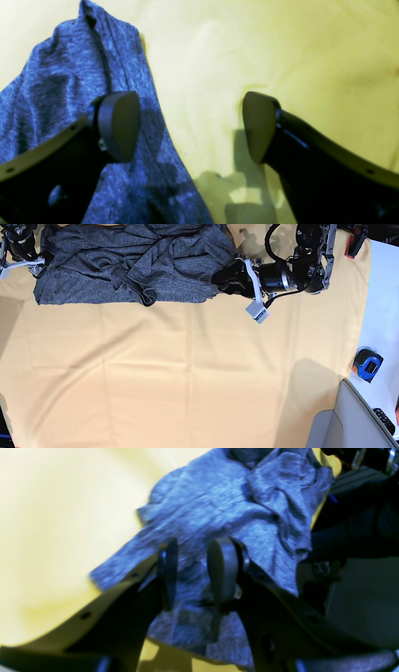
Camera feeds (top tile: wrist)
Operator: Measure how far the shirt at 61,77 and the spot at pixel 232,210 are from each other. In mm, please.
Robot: Somewhere around 163 mm.
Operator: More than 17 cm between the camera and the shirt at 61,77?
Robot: no
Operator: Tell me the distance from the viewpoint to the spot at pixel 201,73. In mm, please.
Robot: The camera is 138 mm from the spot at pixel 201,73.
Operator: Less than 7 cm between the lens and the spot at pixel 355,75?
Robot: no
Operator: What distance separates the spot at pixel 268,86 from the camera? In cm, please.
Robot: About 13.5 cm.
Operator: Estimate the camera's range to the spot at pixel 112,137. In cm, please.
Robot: 7.3 cm.
